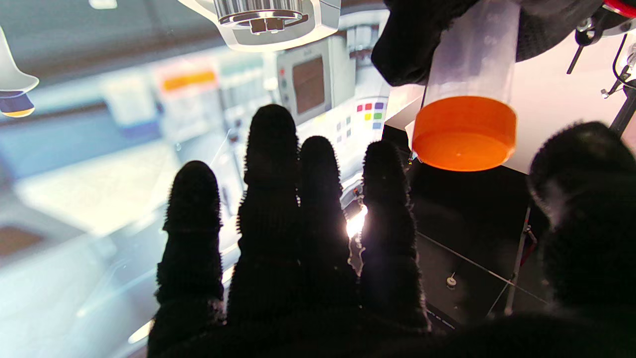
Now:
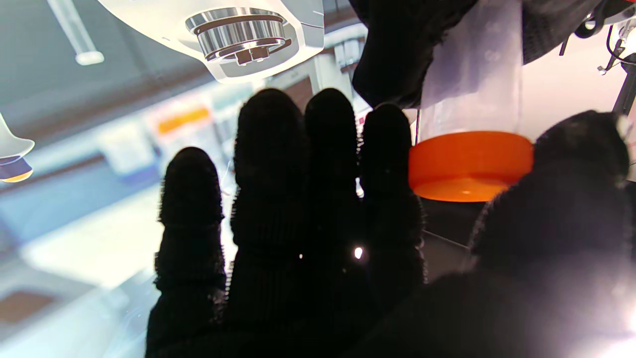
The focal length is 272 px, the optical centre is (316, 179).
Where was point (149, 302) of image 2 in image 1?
[136, 257]
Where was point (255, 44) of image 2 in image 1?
[272, 14]
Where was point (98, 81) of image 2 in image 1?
[109, 27]
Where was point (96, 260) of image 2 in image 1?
[88, 207]
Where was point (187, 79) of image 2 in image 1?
[197, 39]
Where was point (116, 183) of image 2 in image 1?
[116, 133]
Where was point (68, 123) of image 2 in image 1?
[74, 65]
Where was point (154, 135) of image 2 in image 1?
[158, 91]
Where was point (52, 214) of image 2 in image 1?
[50, 154]
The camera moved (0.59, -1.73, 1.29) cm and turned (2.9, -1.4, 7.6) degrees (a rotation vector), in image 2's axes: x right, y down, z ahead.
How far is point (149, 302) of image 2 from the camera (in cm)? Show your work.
Same point in image 1: (136, 257)
Lens distortion: small
With the camera's turn undone = (136, 257) rotated by (-2.9, 1.4, -7.6) degrees = (155, 294)
Shift in y = 294 - 302 = -8 px, too small to triangulate
Depth ≈ 60.4 cm
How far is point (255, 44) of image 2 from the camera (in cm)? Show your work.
Same point in image 1: (272, 14)
Lens distortion: small
With the camera's turn undone = (272, 14) rotated by (-2.9, 1.4, -7.6) degrees = (260, 39)
Shift in x = 260 - 255 = 5 px, too small to triangulate
Depth ≈ 71.0 cm
